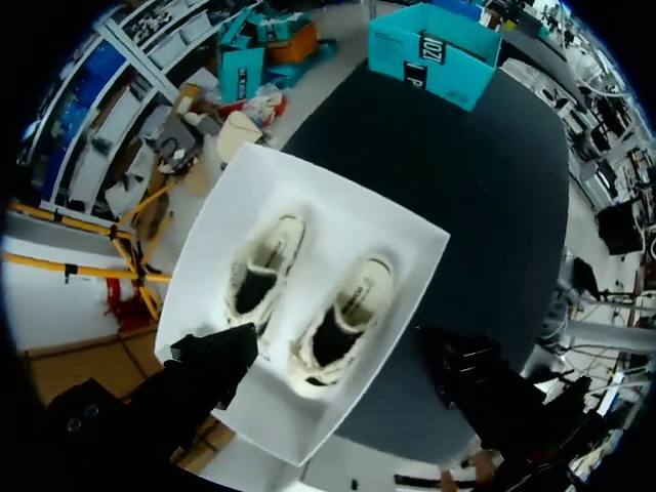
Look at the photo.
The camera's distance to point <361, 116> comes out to 0.40 meters.
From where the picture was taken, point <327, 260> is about 0.36 meters away.
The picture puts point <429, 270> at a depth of 0.23 meters.
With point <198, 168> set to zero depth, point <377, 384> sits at -0.88 meters.
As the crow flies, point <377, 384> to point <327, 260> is 0.24 meters.
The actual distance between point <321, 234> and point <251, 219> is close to 0.13 meters.
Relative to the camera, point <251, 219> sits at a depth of 0.37 meters.
